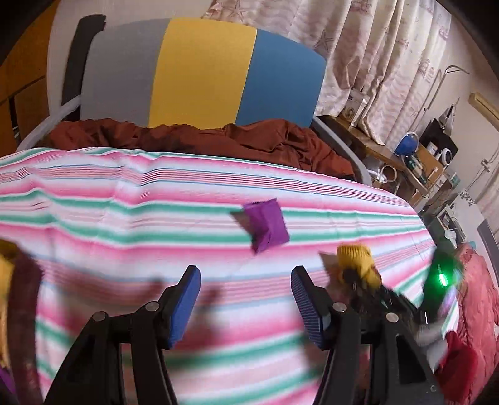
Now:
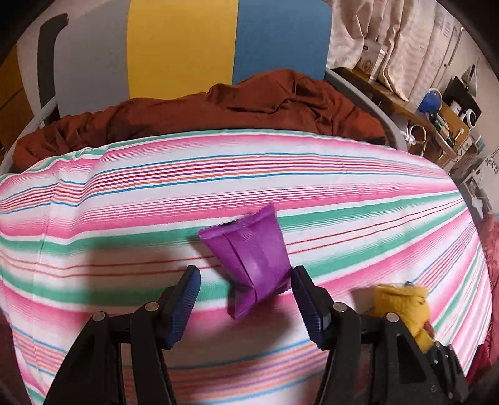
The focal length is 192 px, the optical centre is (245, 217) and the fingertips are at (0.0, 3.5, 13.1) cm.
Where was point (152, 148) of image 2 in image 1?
[197, 161]
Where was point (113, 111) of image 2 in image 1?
[167, 129]
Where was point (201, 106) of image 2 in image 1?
[227, 140]
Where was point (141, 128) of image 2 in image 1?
[187, 146]
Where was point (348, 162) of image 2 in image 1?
[318, 187]
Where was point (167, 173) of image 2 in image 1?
[211, 178]
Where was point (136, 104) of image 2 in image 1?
[185, 129]
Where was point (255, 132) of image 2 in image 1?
[261, 164]
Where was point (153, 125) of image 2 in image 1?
[196, 146]
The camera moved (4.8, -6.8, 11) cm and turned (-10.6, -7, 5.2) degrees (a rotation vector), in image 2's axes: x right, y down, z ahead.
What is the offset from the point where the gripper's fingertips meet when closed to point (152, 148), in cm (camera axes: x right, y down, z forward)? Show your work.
In image 1: (197, 161)
Lens distortion: too large to triangulate
Estimated depth: about 18.2 cm
Right of the camera: about -10.2 cm
Down from the camera: about -7.5 cm
Offset = (right, down, depth) - fingertips = (-10.2, -7.5, 18.2) - (0.0, 3.5, 13.1) = (-10.2, -11.0, 5.1) cm
Between the fingers? no
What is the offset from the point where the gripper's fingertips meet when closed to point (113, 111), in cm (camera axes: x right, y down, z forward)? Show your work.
In image 1: (167, 129)
Lens distortion: too large to triangulate
Estimated depth: about 17.3 cm
Right of the camera: about -16.7 cm
Down from the camera: about -13.5 cm
Offset = (right, down, depth) - fingertips = (-16.7, -13.5, 17.3) - (0.0, 3.5, 13.1) = (-16.7, -17.0, 4.2) cm
Between the fingers? no
